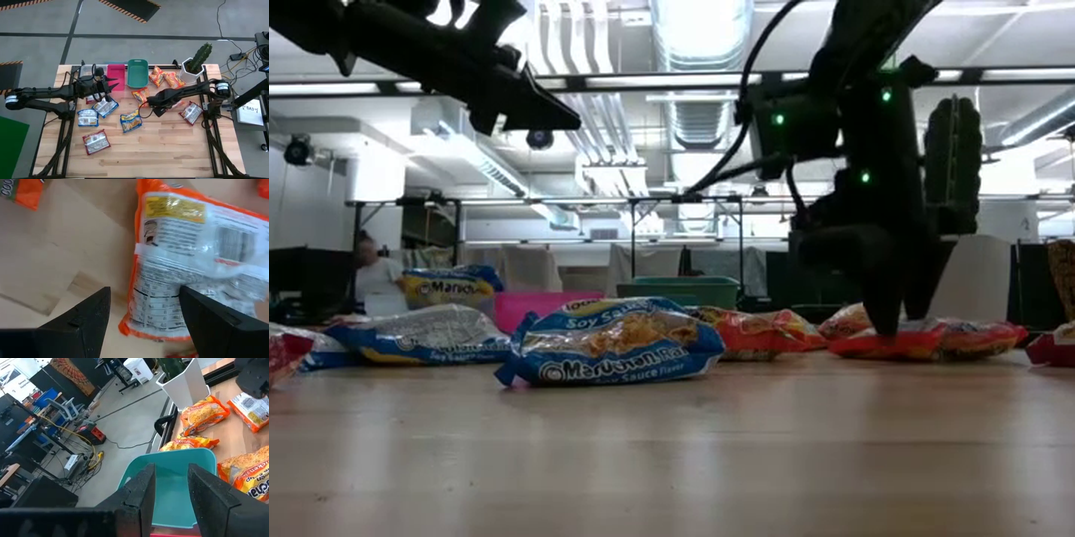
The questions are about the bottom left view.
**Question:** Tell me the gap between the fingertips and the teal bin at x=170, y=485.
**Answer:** 32.5 centimeters

